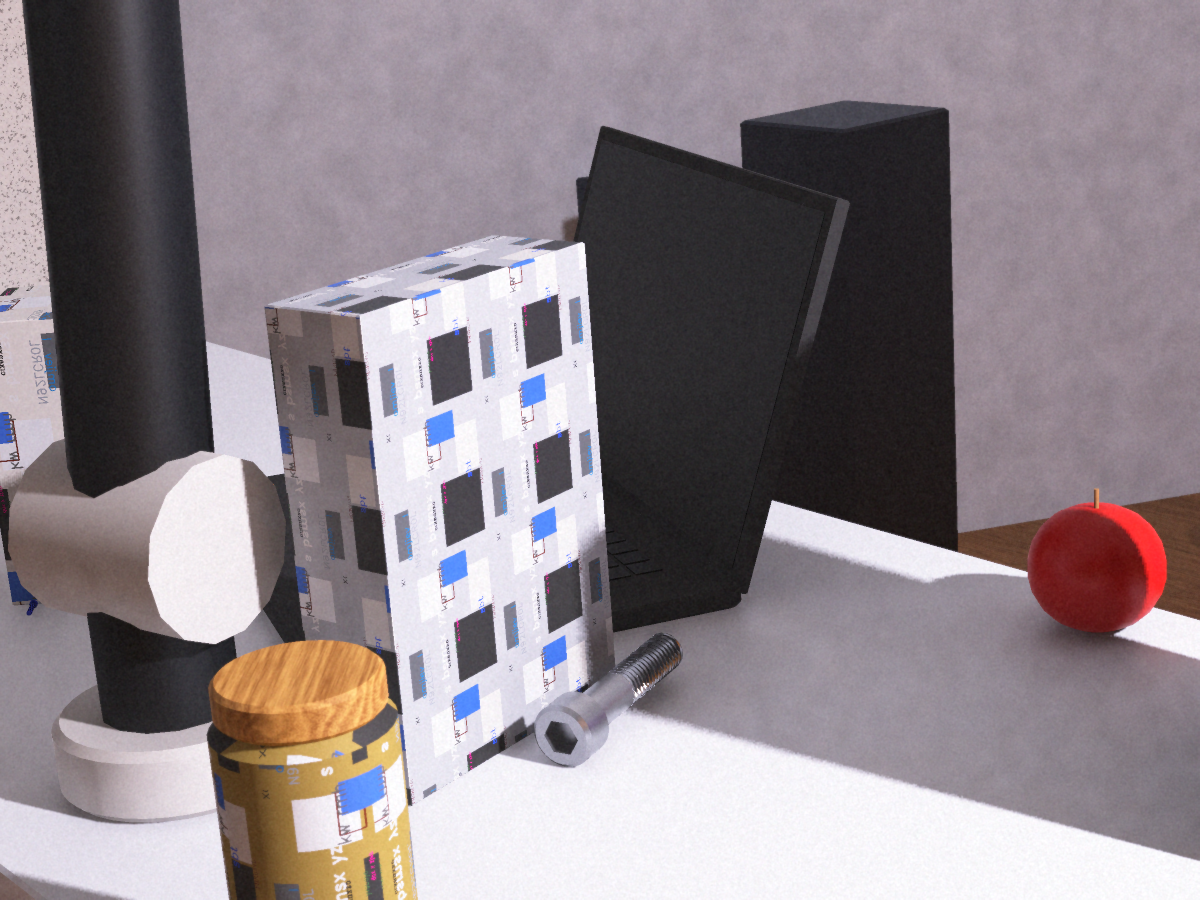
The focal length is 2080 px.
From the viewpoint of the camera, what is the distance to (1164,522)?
375.3 centimetres

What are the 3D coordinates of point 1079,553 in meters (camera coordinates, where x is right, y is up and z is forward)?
(0.240, -0.052, 1.043)

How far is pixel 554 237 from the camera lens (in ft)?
11.214

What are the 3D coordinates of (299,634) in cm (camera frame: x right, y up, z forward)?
(-16.1, -9.9, 111.6)

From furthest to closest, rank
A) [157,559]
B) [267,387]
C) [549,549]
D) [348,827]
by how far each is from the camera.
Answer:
1. [267,387]
2. [549,549]
3. [157,559]
4. [348,827]

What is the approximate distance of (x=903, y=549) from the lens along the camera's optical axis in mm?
1211

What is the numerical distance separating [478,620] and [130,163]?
0.844ft

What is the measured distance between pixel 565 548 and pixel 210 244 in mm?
2367

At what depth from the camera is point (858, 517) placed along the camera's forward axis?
261.8 centimetres

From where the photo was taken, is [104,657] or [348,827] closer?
[348,827]

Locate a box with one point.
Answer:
[450,488]

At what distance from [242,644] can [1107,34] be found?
280.4cm

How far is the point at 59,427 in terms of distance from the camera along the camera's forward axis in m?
1.194

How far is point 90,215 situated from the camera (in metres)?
0.887

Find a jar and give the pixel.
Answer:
[310,776]

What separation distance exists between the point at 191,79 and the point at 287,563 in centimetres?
211.3

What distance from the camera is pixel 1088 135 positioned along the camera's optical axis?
3.637 metres

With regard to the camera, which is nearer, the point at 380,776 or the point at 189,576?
the point at 380,776

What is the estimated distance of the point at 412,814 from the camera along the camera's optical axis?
0.929 m
